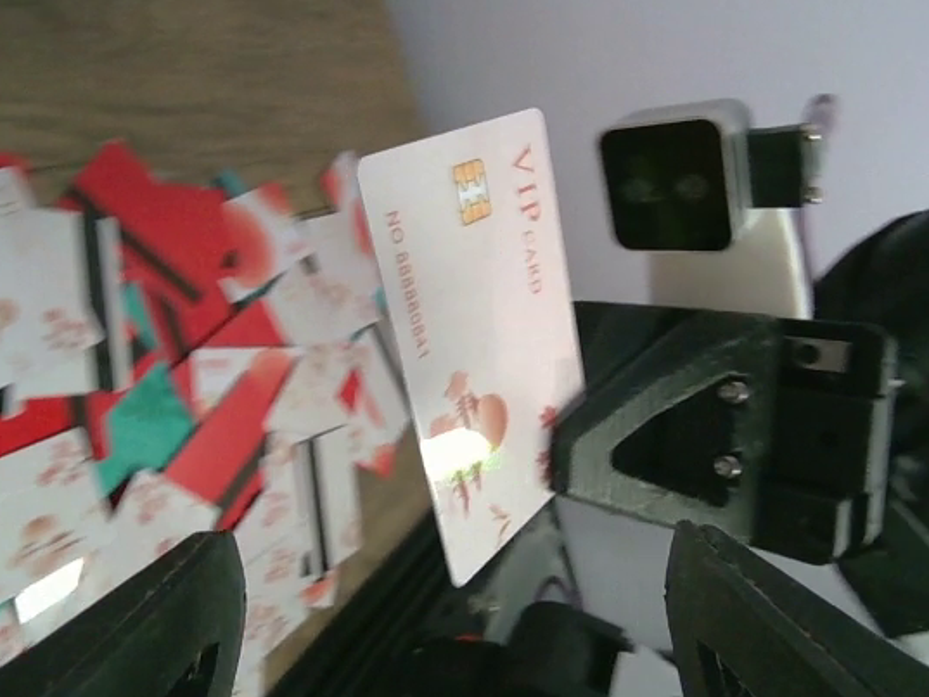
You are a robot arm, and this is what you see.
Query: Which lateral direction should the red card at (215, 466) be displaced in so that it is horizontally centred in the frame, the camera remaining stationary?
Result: Right.
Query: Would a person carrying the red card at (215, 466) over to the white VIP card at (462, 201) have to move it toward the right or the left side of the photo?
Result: Right.
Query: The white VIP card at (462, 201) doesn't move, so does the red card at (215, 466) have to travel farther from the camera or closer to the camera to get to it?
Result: Closer.
